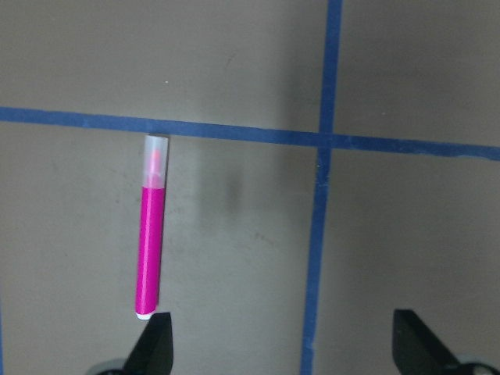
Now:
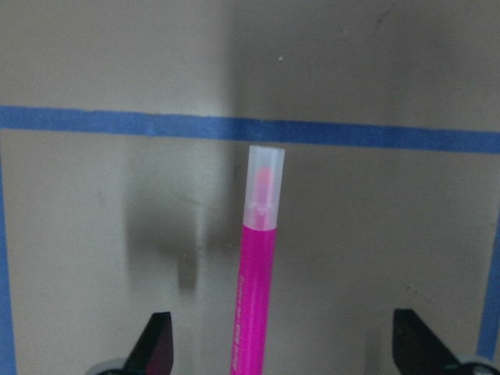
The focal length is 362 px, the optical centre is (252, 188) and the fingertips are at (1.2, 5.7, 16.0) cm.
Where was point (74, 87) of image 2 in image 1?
[39, 95]
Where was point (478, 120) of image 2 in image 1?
[295, 124]
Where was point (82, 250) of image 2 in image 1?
[42, 200]
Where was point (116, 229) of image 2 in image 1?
[64, 187]
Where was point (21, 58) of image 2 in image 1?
[7, 76]
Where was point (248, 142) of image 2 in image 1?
[147, 133]
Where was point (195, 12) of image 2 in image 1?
[113, 51]
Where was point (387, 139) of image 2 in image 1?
[237, 133]
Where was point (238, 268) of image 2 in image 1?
[140, 213]
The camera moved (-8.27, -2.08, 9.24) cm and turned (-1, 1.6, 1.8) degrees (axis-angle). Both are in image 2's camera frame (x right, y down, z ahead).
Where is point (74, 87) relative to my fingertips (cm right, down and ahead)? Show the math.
In image 1: (39, 95)
Lens distortion: small
Corrected for the turn = (39, 95) rotated by (1, -1.6, -1.8) degrees = (21, 94)
Shift in x = 21 - 74 = -53 px
Pixels from centre = 21 - 252 = -231 px
Depth = (focal length * move right - pixels from centre * move ahead) / shift = (362 * (-8.27) - (-231) * 9.24) / (-53) = (-2993.74 - (-2134.44)) / (-53) = -859.3 / (-53) = 16.2 cm
Right of the camera = (x - centre x) * depth / focal length = (74 - 252) * 16.2 / 362 = -8.0 cm
Down from the camera = (y - centre y) * depth / focal length = (87 - 188) * 16.2 / 362 = -4.5 cm
Offset = (right, down, depth) - fingertips = (-8.0, -4.5, 16.2) - (1.2, 5.7, 16.0) = (-9.2, -10.2, 0.2) cm
Between the fingers? no
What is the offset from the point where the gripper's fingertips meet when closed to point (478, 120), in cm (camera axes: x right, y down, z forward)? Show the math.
In image 1: (295, 124)
Lens distortion: small
Corrected for the turn = (295, 124) rotated by (1, -1.6, -1.8) degrees = (283, 116)
Shift in x = 283 - 478 = -195 px
Pixels from centre = 283 - 252 = 31 px
Depth = (focal length * move right - pixels from centre * move ahead) / shift = (362 * (-8.27) - 31 * 9.24) / (-195) = (-2993.74 - 286.44) / (-195) = -3280.18 / (-195) = 16.8 cm
Right of the camera = (x - centre x) * depth / focal length = (478 - 252) * 16.8 / 362 = 10.5 cm
Down from the camera = (y - centre y) * depth / focal length = (120 - 188) * 16.8 / 362 = -3.2 cm
Offset = (right, down, depth) - fingertips = (10.5, -3.2, 16.8) - (1.2, 5.7, 16.0) = (9.3, -8.9, 0.8) cm
Between the fingers? no
